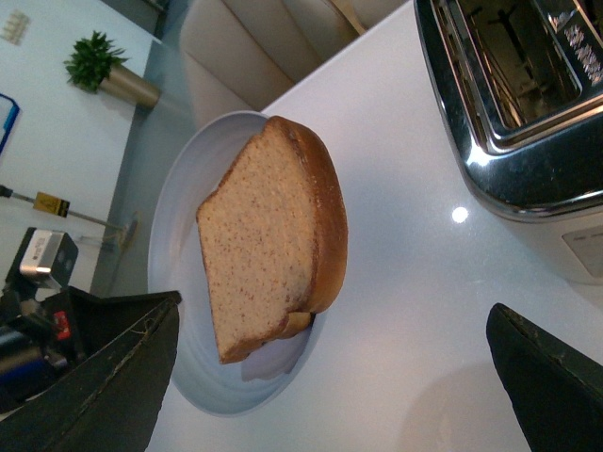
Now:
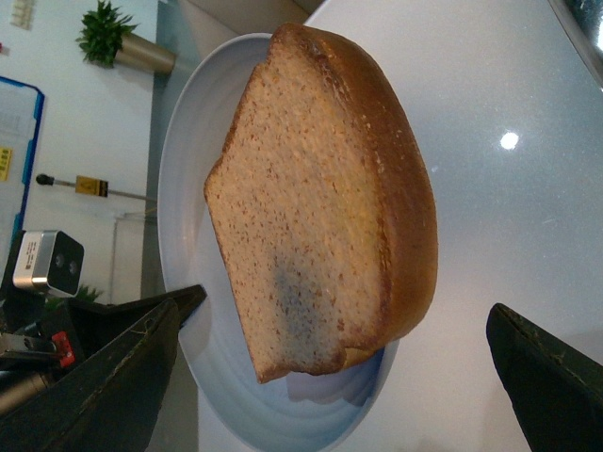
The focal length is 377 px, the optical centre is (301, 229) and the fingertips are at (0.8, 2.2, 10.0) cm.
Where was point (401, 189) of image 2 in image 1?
[329, 217]
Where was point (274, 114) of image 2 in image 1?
[262, 166]
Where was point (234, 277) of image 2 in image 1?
[212, 280]
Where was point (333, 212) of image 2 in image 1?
[290, 228]
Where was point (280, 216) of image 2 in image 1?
[256, 232]
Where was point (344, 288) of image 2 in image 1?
[292, 275]
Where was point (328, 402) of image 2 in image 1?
[272, 377]
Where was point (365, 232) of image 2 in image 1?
[307, 239]
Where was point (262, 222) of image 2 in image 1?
[242, 237]
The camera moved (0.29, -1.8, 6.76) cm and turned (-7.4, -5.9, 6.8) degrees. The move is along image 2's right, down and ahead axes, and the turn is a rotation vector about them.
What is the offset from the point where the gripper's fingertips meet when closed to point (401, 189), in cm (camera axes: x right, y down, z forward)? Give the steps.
Match in image 1: (329, 217)
Lens distortion: small
Without the rotation = (329, 217) rotated by (7.4, 5.9, -6.8) degrees = (364, 162)
Parallax in x = 364 - 401 = -37 px
Pixels from centre = 364 - 301 = 63 px
Depth = (focal length * move right - pixels from centre * move ahead) / parallax = (377 * 0.29 - 63 * 6.76) / (-37) = (109.33 - 425.88) / (-37) = -316.55 / (-37) = 8.6 cm
Right of the camera = (x - centre x) * depth / focal length = (401 - 301) * 8.6 / 377 = 2.3 cm
Down from the camera = (y - centre y) * depth / focal length = (189 - 229) * 8.6 / 377 = -0.9 cm
From the fingertips = (right, down, depth) - fingertips = (2.3, -0.9, 8.6) - (0.8, 2.2, 10.0) = (1.5, -3.1, -1.4) cm
Between the fingers? no
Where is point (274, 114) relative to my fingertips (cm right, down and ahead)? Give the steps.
Match in image 1: (262, 166)
Lens distortion: small
Without the rotation = (262, 166) rotated by (7.4, 5.9, -6.8) degrees = (290, 118)
Parallax in x = 290 - 274 = 16 px
Pixels from centre = 290 - 301 = -11 px
Depth = (focal length * move right - pixels from centre * move ahead) / parallax = (377 * 0.29 - (-11) * 6.76) / 16 = (109.33 - (-74.36)) / 16 = 183.69 / 16 = 11.5 cm
Right of the camera = (x - centre x) * depth / focal length = (274 - 301) * 11.5 / 377 = -0.8 cm
Down from the camera = (y - centre y) * depth / focal length = (114 - 229) * 11.5 / 377 = -3.5 cm
From the fingertips = (right, down, depth) - fingertips = (-0.8, -3.5, 11.5) - (0.8, 2.2, 10.0) = (-1.6, -5.7, 1.5) cm
Between the fingers? no
